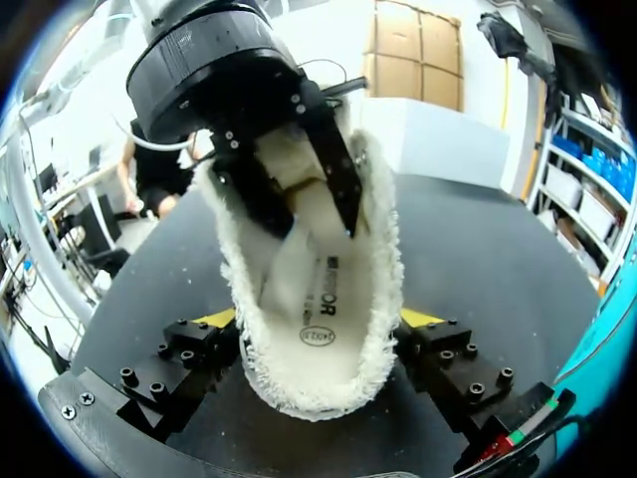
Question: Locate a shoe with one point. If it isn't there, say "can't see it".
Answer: (318, 298)

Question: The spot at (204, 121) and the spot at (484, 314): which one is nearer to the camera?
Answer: The spot at (204, 121)

